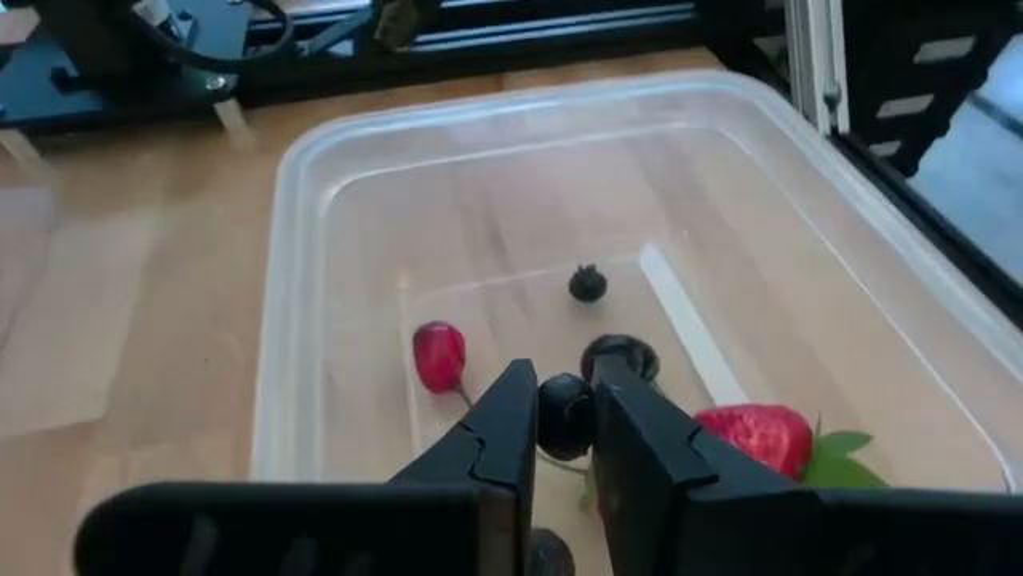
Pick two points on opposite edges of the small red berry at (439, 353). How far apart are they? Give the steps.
Actual size ≈ 2.7 cm
Opposite edges: (436, 320), (444, 392)
Size in pixels = √((444 - 436)² + (392 - 320)²) = 72 px
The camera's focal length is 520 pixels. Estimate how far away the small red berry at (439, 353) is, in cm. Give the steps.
Distance = focal length × actual size / size in pixels = 520 × 2.7 / 72 = 19.5 cm
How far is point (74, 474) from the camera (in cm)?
17.8
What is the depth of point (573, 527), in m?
0.165
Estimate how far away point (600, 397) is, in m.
0.089
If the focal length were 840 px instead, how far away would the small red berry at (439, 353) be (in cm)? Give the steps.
Distance = focal length × actual size / size in pixels = 840 × 2.7 / 72 = 31.5 cm
